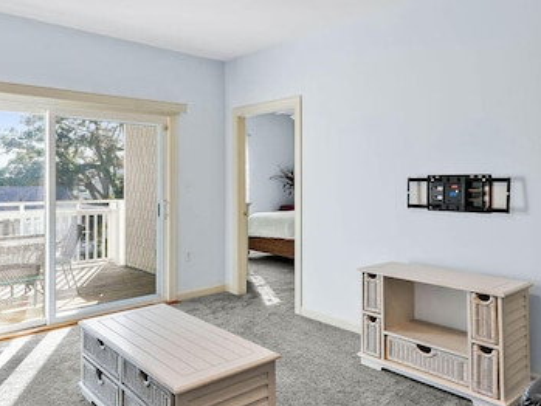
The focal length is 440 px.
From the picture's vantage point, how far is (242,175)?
4.89 metres

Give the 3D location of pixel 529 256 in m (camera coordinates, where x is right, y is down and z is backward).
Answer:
(1.58, 0.33, -2.86)

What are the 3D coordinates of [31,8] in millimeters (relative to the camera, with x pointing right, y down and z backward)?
(-1836, -1493, -3176)

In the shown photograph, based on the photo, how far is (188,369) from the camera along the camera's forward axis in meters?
1.90

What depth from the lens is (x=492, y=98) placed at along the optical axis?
2.99 meters

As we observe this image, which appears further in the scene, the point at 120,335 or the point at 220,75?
the point at 220,75

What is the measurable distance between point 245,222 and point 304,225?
3.26ft

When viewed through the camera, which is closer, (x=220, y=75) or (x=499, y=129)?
(x=499, y=129)

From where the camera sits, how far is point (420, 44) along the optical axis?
131 inches

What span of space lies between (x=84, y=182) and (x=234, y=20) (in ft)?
6.48

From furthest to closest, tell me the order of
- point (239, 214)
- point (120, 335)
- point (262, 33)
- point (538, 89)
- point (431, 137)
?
point (239, 214), point (262, 33), point (431, 137), point (538, 89), point (120, 335)

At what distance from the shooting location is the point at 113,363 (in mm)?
2228

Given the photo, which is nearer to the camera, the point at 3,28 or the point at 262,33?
the point at 3,28

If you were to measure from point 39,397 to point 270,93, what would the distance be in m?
3.26

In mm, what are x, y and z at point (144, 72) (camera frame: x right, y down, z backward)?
(-1243, -1286, -4171)

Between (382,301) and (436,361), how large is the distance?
1.54ft

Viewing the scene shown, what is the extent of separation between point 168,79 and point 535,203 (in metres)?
3.32

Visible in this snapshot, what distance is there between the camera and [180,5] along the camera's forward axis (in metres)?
3.24

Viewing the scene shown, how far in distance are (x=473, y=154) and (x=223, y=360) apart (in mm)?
2190

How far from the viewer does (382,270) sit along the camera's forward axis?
3059mm

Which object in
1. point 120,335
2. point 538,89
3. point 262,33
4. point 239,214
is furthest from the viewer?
point 239,214

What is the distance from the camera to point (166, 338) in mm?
2262

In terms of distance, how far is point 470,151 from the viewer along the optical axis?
311cm
